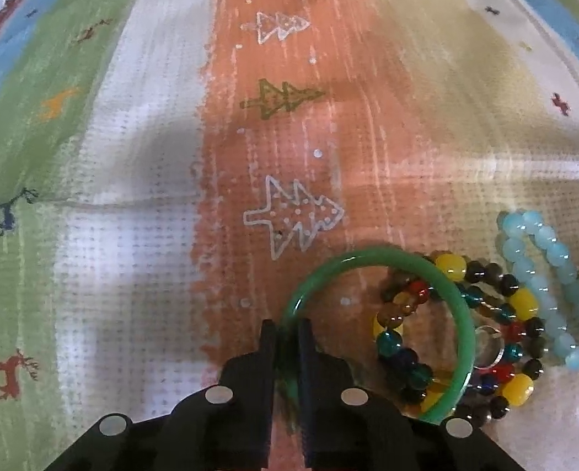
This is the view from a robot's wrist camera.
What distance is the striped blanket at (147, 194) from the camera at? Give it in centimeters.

~14.0 centimeters

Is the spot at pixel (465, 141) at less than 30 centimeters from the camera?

yep

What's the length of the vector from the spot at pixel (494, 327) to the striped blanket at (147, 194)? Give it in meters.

~0.162 meters

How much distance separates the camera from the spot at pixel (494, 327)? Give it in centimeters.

~12.2 centimeters

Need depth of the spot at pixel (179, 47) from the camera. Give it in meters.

~0.178 meters

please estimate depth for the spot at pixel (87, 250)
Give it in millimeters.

~128 millimeters

